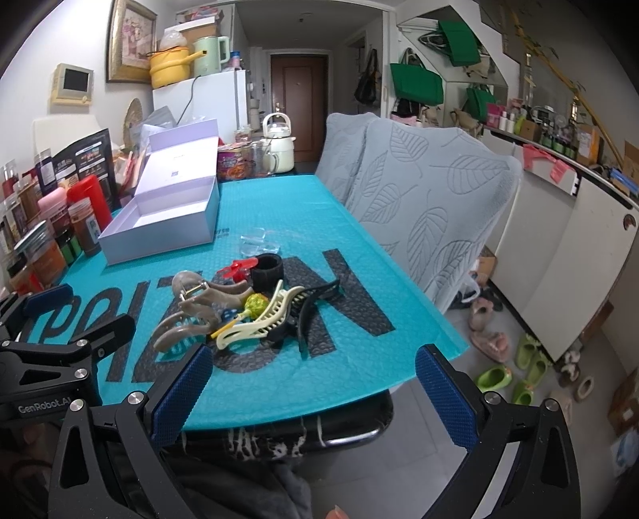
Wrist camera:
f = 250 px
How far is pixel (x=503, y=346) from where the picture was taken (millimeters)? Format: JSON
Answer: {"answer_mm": 940}
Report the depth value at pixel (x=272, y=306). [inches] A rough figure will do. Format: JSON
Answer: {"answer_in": 10}
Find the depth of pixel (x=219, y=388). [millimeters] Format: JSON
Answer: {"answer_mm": 189}
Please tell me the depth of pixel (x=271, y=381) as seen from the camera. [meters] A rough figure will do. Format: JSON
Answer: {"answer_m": 0.20}
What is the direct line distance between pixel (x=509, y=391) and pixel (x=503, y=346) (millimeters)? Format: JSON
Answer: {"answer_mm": 241}
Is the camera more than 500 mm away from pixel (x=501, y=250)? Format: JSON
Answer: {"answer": true}
